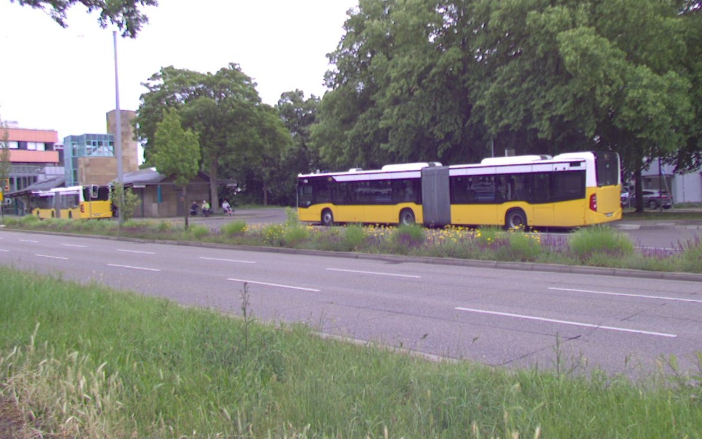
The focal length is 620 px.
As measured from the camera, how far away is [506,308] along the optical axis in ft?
29.7

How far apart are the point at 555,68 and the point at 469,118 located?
18.7 ft

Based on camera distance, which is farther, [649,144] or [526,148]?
[526,148]

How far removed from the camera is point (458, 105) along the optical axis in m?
32.0

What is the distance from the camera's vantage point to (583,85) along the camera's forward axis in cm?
2401

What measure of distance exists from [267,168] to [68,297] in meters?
71.7

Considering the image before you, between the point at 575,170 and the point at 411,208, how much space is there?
842 cm

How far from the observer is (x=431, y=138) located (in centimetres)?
3237

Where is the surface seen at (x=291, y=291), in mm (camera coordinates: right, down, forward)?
(-1070, 1256, 11245)

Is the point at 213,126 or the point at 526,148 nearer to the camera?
the point at 526,148

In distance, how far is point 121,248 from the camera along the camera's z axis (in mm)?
26681

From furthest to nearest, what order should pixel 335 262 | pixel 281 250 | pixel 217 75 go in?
pixel 217 75, pixel 281 250, pixel 335 262

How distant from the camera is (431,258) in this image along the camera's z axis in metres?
17.4

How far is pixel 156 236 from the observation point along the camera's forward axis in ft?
94.6

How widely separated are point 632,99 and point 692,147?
7.17 m

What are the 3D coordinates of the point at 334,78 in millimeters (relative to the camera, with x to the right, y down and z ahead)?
(-1037, -8943, 40525)

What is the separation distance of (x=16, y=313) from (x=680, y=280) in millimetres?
11780

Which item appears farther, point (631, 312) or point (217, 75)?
point (217, 75)

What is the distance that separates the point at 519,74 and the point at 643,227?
837 centimetres

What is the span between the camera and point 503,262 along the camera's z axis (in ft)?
51.4

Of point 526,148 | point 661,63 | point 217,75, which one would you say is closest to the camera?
point 661,63

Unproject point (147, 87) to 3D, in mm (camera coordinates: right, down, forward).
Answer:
(-16751, -10559, 51364)

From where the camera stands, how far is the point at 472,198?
29459mm
